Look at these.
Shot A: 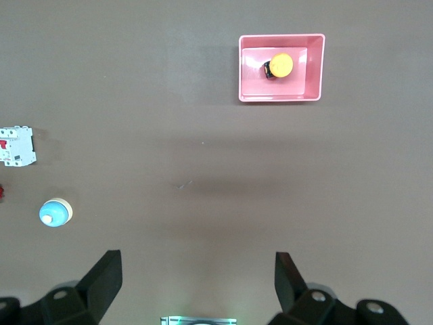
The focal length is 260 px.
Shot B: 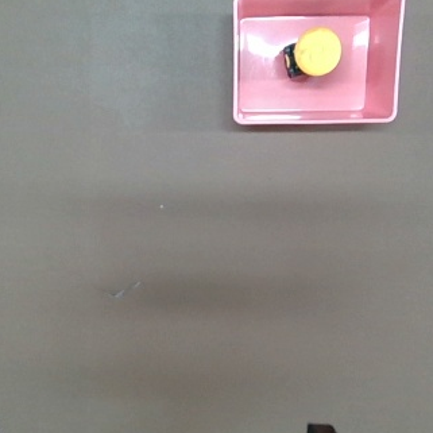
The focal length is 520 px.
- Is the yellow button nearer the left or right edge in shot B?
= right
